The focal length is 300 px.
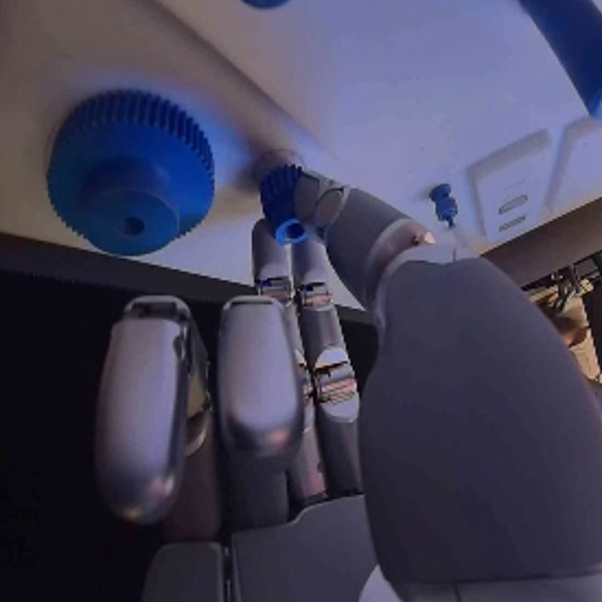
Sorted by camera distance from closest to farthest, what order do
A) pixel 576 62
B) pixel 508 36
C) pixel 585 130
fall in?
pixel 576 62
pixel 508 36
pixel 585 130

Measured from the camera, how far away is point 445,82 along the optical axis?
0.095 metres

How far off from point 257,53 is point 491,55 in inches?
3.35

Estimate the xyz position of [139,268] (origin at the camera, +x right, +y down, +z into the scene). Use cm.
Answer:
(-10.3, -1.7, 17.7)

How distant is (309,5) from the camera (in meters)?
0.068

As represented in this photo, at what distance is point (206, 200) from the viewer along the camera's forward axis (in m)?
0.112

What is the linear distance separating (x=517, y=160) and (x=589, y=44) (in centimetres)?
11.2

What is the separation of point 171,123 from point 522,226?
28.2 cm

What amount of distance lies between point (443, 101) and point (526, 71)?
0.132 ft

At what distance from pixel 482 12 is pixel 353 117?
0.058 m

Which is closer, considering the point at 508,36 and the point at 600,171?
the point at 508,36

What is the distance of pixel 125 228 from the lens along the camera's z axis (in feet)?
0.322

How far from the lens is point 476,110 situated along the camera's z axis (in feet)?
0.358

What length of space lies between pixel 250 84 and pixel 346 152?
0.053 meters

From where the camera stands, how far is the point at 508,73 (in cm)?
8.9

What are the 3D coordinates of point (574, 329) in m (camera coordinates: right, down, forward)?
(1.529, 0.116, 1.184)

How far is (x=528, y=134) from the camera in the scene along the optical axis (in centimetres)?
12.5

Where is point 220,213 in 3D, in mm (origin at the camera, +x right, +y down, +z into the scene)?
(-41, -34, 146)

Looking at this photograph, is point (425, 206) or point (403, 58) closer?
point (403, 58)

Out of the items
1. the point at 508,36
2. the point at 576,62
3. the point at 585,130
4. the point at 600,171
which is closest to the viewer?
the point at 576,62

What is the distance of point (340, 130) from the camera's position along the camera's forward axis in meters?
0.114

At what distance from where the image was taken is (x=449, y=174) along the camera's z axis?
15.3cm

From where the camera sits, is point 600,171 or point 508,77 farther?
point 600,171
